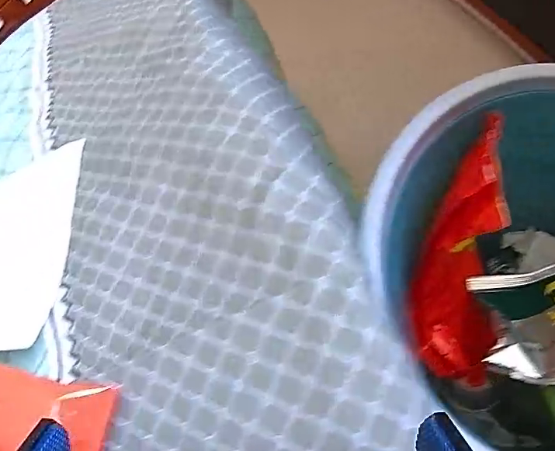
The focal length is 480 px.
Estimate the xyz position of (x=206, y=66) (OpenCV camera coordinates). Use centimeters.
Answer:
(-3.8, -8.9, 25.4)

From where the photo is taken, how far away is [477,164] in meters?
0.24

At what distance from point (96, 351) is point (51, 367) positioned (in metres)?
0.03

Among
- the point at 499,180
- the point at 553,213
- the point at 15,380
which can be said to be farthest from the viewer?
the point at 553,213

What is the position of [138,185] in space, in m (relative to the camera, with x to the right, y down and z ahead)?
(-0.069, -0.021, 0.233)

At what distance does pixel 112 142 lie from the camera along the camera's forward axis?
0.847 feet

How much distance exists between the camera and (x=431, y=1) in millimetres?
897

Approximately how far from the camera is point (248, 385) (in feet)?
0.54

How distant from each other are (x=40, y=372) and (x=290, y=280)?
133mm

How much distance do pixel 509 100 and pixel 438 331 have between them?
16.3cm

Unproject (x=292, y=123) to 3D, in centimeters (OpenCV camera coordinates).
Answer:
(0.8, -5.0, 23.1)

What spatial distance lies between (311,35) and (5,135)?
2.583 ft

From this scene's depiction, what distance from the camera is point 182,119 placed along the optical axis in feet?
0.79

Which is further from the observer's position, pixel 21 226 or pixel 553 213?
pixel 553 213

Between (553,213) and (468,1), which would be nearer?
(553,213)

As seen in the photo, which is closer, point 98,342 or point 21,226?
point 98,342

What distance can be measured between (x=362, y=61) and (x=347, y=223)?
30.79 inches

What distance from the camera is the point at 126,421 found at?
176mm

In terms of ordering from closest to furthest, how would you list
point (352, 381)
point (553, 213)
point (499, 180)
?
point (352, 381) → point (499, 180) → point (553, 213)

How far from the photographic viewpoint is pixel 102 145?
0.26 m

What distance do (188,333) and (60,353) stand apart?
74 millimetres

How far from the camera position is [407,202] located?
0.27 meters

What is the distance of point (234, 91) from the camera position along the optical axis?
23.7 cm
